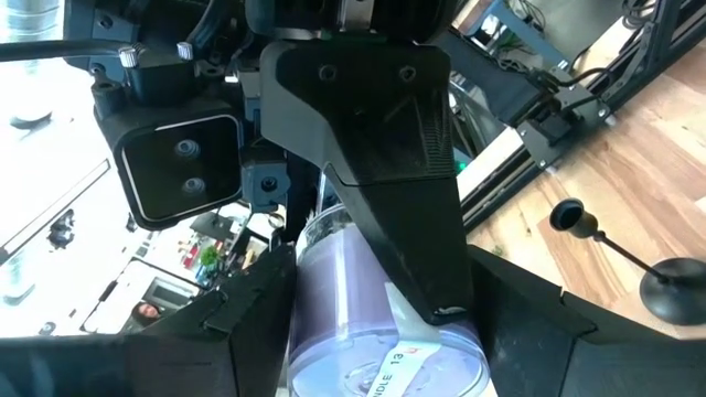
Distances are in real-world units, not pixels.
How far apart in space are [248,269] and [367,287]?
28mm

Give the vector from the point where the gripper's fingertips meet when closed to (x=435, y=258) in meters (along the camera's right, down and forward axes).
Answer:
(0.008, -0.006, -0.030)

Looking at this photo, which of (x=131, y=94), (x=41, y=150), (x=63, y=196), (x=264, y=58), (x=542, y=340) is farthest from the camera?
(x=63, y=196)

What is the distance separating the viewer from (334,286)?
3.34 inches

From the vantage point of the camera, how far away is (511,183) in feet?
2.159

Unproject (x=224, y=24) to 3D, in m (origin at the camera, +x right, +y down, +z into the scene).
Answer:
(-0.060, -0.082, 0.164)

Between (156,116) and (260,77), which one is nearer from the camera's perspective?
(260,77)

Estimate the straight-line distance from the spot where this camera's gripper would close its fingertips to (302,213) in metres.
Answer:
0.063

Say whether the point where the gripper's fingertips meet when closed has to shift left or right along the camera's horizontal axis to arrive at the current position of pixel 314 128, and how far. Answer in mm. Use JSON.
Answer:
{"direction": "left", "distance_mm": 21}

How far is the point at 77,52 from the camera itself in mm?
127

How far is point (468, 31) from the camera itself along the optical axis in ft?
4.637

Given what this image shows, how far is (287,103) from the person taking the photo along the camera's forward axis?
0.331 ft

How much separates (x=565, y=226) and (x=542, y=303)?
28.6 centimetres

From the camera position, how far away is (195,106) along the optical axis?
134mm

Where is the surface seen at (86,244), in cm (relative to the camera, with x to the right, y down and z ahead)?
(-271.6, 42.9, 358.3)

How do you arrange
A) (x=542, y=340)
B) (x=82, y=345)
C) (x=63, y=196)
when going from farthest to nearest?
(x=63, y=196) > (x=542, y=340) > (x=82, y=345)

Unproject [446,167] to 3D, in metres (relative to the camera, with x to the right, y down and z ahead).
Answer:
(0.024, -0.009, 0.094)

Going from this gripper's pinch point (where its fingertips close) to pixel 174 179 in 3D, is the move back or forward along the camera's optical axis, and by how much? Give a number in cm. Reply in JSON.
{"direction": "forward", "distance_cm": 2.9}

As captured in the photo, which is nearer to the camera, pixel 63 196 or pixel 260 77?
pixel 260 77

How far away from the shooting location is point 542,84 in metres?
0.519

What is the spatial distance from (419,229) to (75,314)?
4347 millimetres

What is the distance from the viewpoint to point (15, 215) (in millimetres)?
2824

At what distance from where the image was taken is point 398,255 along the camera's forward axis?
79mm

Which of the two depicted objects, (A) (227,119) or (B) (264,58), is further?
(A) (227,119)

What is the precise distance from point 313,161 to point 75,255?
4.418 metres

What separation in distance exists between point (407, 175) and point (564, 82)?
658 mm

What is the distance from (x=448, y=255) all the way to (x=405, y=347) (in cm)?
2.2
